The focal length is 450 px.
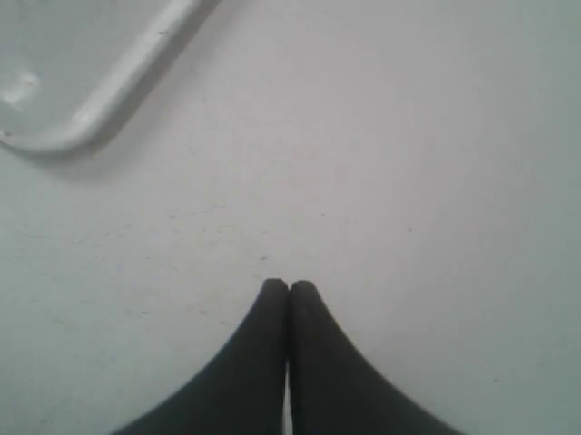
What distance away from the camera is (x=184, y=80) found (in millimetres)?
281

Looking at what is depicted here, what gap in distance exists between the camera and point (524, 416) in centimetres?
27.9

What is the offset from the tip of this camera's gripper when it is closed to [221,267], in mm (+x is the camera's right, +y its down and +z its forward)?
(-38, 8, 138)

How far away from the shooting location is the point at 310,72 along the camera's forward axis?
11.87 inches

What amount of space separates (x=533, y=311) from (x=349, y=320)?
5.04 inches

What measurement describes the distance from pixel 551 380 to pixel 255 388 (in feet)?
0.959

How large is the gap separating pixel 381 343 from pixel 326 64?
0.606 ft

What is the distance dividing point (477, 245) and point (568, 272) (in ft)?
0.232

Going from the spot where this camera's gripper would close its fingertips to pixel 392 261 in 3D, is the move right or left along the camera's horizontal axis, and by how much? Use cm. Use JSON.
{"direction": "right", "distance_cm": 6.6}

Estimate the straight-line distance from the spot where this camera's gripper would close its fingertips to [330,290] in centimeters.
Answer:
15.3

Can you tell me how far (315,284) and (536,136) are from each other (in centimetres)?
20.2

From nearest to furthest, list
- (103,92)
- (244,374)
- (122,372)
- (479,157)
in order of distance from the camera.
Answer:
(244,374) → (122,372) → (103,92) → (479,157)

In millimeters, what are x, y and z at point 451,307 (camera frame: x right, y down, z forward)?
(102, 69, 284)

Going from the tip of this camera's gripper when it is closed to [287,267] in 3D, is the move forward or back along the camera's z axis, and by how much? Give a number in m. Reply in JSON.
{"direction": "forward", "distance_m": 0.146}

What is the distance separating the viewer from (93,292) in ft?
0.787

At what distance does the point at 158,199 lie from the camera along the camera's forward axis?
259 mm

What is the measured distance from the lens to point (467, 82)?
0.328 m

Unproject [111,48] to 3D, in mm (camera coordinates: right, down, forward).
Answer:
(-107, -90, 272)

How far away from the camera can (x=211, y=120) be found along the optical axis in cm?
27.8

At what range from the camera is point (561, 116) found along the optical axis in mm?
340

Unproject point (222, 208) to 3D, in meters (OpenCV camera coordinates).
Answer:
(-0.040, 0.007, 0.266)

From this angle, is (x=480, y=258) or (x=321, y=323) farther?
(x=480, y=258)

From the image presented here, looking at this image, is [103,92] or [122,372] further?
[103,92]

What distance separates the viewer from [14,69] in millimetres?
256

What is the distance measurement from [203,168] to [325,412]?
0.219 m

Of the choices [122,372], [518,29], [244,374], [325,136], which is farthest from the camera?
[518,29]

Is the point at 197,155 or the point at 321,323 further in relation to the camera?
the point at 197,155
